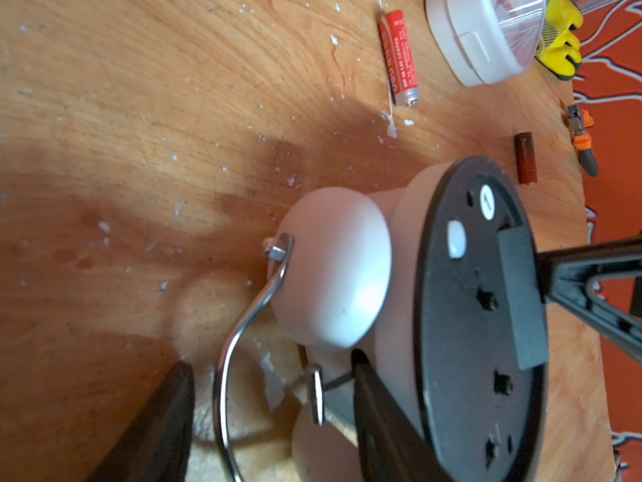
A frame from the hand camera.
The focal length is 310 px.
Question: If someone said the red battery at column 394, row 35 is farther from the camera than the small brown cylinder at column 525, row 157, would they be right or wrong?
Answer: Wrong.

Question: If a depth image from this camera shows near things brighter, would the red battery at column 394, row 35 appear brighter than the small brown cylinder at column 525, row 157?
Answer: Yes.

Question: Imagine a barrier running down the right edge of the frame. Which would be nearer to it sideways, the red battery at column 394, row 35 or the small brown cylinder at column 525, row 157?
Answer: The small brown cylinder.

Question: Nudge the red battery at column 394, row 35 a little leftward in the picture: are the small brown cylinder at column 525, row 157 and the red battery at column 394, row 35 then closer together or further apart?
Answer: Further apart.

